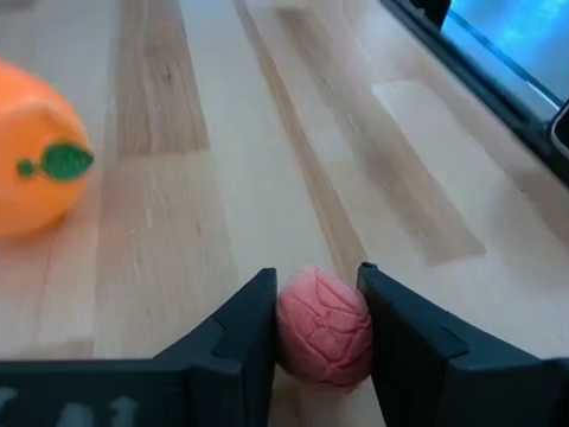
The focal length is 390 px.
Which is closer: the surface at <385, 99>, the surface at <71, 197>?
the surface at <71, 197>
Which is closer: the surface at <562, 294>, the surface at <306, 122>?
the surface at <562, 294>
Which is closer: the surface at <390, 217>, the surface at <50, 21>?
the surface at <390, 217>
